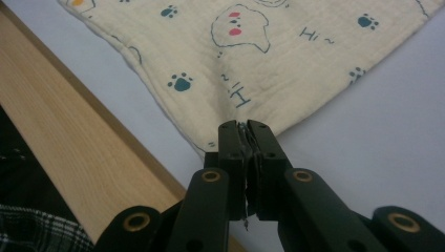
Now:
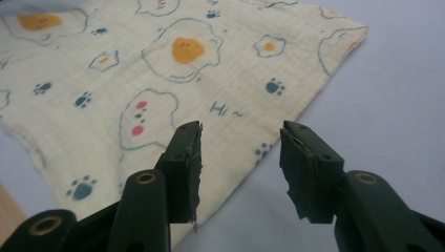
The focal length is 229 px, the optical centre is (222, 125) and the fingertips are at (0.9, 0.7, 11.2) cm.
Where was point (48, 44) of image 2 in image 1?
out of view
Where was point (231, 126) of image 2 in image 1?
[322, 50]
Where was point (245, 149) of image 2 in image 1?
[338, 70]
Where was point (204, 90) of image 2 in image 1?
[293, 16]
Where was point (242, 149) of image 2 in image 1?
[335, 70]
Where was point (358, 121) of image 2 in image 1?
out of view
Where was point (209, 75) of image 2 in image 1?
[299, 2]
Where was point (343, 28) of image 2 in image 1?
out of view
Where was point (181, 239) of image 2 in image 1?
[278, 134]
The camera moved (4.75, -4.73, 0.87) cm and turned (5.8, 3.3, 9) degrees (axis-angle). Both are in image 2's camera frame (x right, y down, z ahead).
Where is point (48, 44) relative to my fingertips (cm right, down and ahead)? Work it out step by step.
Match in image 1: out of view, so can't triangulate
Depth by eye ≈ 24.0 cm
Right of the camera ≈ -18.4 cm
Down from the camera ≈ -8.6 cm
Offset = (right, down, depth) − fingertips = (-18.4, -8.6, 24.0) − (0.9, 0.7, 11.2) = (-19.3, -9.3, 12.8) cm
Would closing now pinch that exact spot? no
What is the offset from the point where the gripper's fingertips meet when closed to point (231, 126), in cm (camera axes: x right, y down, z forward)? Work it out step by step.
Match in image 1: (322, 50)
Lens distortion: small
With the camera's turn undone = (322, 50) rotated by (-5.8, -3.3, -9) degrees = (294, 63)
Parallax in x = 294 − 231 = 63 px
Pixels from centre = 294 − 222 = 72 px
Depth = (focal length × move right − pixels from centre × move ahead) / parallax = (229 × 4.75 − 72 × 0.87) / 63 = (1087.75 − 62.64) / 63 = 1025.11 / 63 = 16.3 cm
Right of the camera = (x − centre x) × depth / focal length = (231 − 222) × 16.3 / 229 = 0.6 cm
Down from the camera = (y − centre y) × depth / focal length = (126 − 125) × 16.3 / 229 = 0.1 cm
Offset = (right, down, depth) − fingertips = (0.6, 0.1, 16.3) − (0.9, 0.7, 11.2) = (-0.3, -0.6, 5.1) cm
Would closing now pinch that exact spot? no
